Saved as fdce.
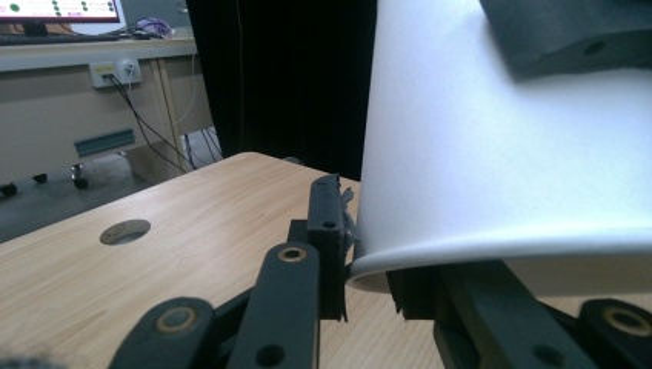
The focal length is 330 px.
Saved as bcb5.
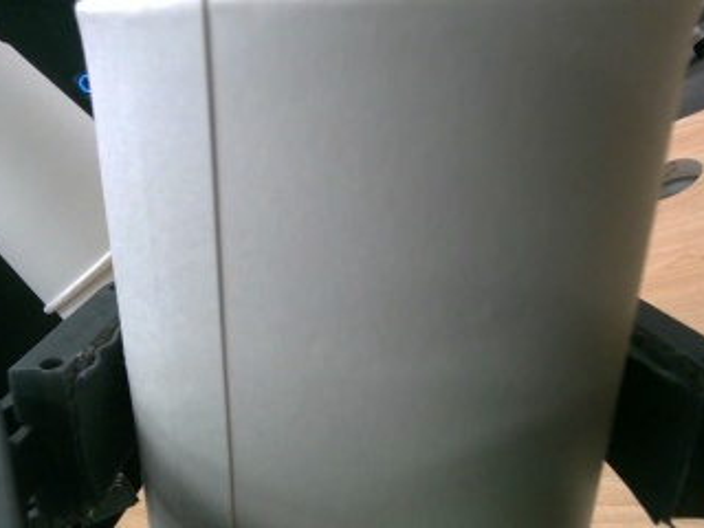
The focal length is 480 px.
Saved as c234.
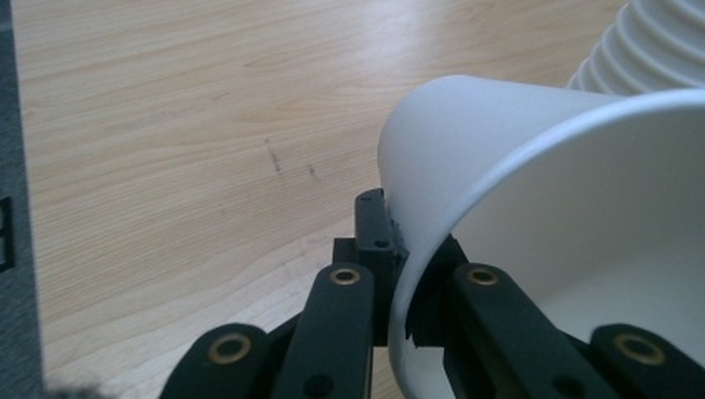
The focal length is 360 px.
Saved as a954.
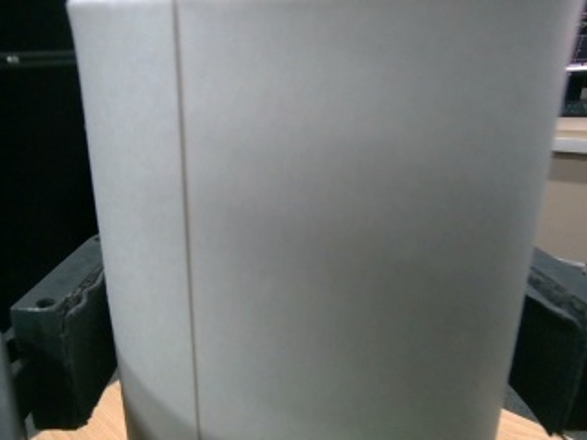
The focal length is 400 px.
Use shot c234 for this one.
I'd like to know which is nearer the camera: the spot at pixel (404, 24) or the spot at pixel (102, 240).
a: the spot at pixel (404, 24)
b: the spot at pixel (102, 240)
b
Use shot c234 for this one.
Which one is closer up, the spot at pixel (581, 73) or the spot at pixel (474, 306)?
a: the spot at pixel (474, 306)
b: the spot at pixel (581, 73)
a
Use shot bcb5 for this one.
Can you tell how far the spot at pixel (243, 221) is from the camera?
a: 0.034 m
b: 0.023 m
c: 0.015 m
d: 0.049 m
d
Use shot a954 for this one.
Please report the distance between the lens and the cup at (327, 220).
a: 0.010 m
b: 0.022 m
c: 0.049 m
c
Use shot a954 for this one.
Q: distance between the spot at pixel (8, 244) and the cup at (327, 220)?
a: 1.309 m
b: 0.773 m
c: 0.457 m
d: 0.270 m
a
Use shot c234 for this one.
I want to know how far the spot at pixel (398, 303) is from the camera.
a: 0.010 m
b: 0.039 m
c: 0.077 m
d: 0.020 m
c
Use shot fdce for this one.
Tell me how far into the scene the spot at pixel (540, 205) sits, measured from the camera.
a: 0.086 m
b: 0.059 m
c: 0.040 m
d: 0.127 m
b
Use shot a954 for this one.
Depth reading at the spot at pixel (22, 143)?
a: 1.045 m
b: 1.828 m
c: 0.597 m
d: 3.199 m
a
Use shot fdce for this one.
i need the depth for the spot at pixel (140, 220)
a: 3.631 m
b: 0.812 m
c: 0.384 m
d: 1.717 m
c
